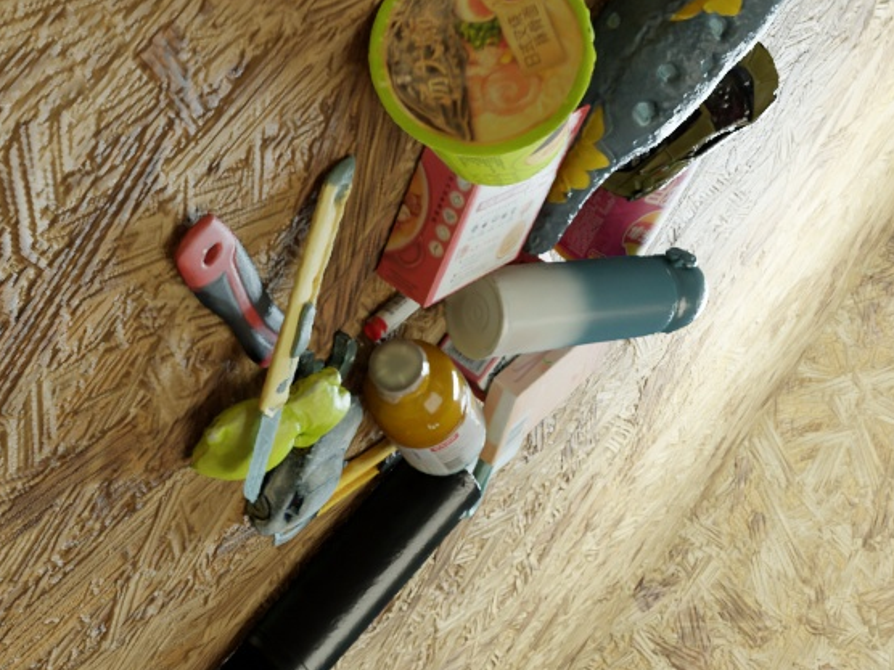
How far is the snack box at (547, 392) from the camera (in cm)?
115.8
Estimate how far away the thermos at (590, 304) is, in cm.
106.9
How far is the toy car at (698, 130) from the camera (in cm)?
108.4
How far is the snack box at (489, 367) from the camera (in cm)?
114.2
